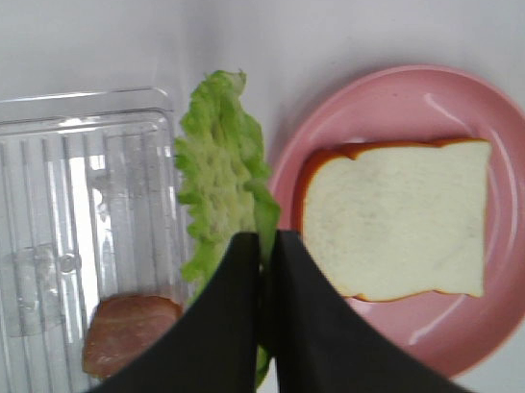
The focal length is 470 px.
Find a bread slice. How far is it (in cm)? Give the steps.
Location: (389, 214)
Endpoints: (390, 143), (396, 298)
Size in the image = √((396 - 390)² + (298 - 143)²) = 155 px
Real size ≈ 10.1 cm
Depth = focal length × real size / size in the image = 470 × 10.1 / 155 = 30.6 cm
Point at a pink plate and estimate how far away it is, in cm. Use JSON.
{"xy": [421, 104], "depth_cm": 32.3}
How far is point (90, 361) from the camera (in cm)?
28.2
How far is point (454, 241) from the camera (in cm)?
31.6
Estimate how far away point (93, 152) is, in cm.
28.2
